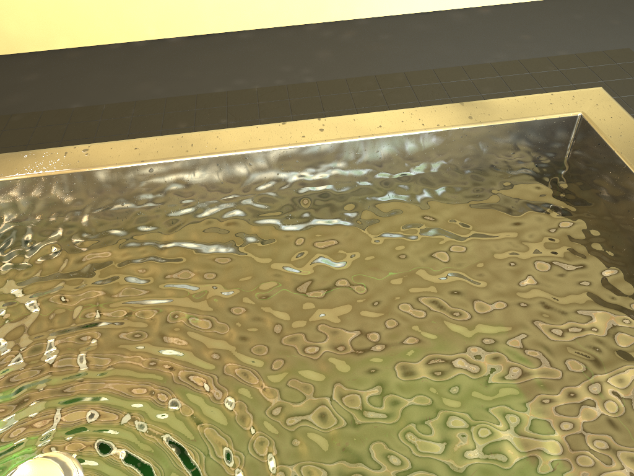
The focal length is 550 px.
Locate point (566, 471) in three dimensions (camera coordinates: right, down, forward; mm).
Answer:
(337, 326, 741)

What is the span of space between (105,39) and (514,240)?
3027mm

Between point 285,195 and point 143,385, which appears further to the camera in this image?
point 285,195

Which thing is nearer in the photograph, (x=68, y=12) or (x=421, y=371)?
(x=421, y=371)

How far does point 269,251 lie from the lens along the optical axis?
1.07 m

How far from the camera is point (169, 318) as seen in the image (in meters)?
0.97

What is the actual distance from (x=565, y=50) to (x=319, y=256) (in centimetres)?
255

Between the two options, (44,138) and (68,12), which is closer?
(44,138)

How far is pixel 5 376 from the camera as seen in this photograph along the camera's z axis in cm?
89

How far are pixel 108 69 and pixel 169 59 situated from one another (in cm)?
35

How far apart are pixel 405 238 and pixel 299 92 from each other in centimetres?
188

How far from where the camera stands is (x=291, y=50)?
3145mm

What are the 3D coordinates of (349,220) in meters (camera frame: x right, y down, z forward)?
(0.07, -0.02, 1.13)

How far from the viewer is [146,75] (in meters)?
3.01

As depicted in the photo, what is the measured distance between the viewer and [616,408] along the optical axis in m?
0.81

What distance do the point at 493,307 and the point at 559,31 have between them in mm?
2763

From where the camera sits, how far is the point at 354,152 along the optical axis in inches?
45.9

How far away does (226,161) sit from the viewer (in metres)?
1.14

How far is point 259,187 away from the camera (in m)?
1.19

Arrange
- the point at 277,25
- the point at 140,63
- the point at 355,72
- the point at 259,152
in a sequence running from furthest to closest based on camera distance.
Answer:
the point at 277,25, the point at 140,63, the point at 355,72, the point at 259,152

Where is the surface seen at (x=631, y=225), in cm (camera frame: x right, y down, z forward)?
(60, -1, 104)

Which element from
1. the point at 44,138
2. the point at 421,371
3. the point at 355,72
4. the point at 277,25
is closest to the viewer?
the point at 421,371

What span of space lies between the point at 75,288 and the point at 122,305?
11 cm
